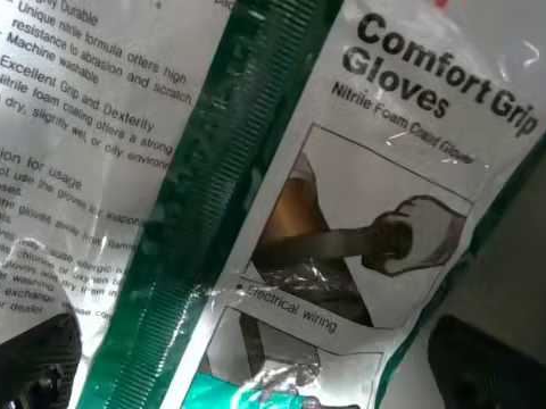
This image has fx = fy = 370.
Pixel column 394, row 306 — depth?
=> The camera is 104 mm from pixel column 394, row 306.
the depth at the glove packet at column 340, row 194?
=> About 97 mm from the camera.
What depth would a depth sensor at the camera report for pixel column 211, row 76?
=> Close to 89 mm.
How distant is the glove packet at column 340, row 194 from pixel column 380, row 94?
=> Close to 27 mm.
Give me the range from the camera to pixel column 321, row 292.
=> Somewhere near 101 mm.
